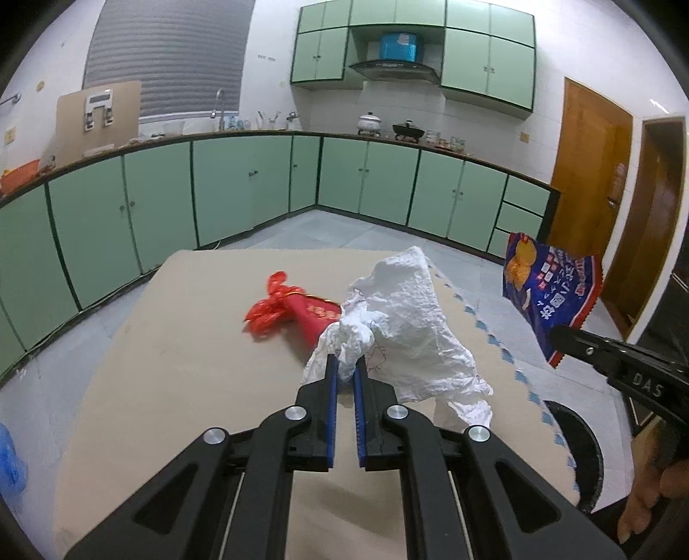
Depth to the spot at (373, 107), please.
2226 mm from the camera.
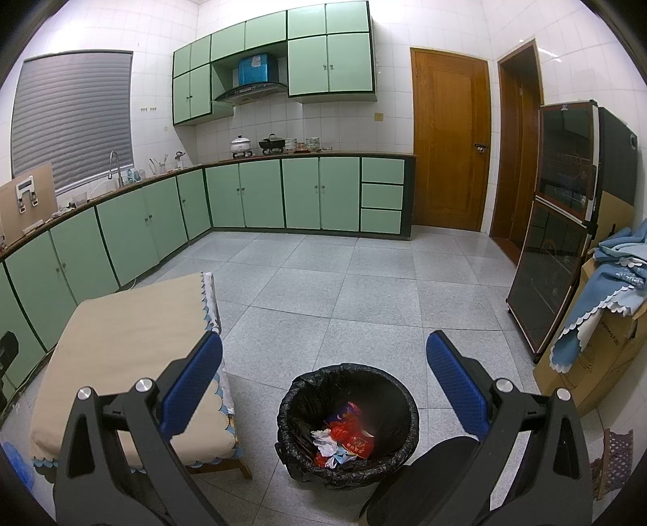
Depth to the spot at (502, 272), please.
1601 mm from the camera.
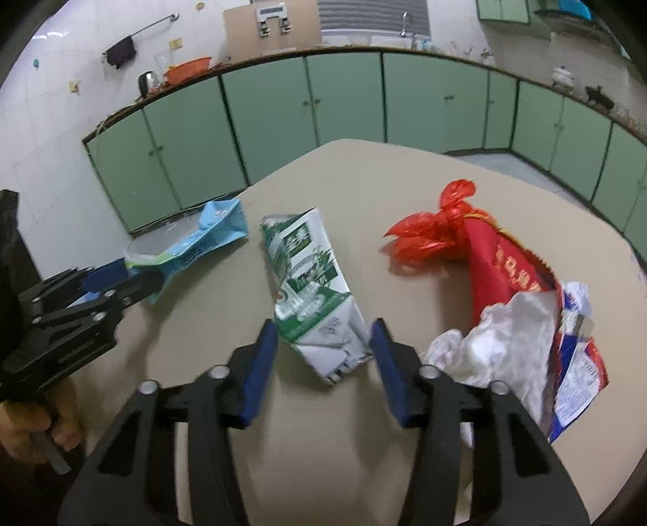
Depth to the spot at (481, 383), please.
78 mm from the camera.
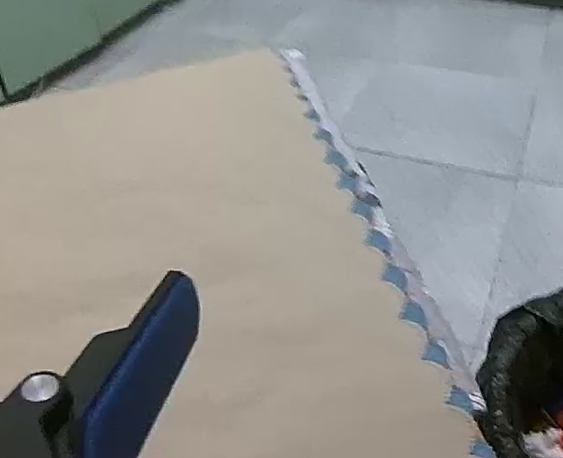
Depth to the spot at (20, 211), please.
496 mm from the camera.
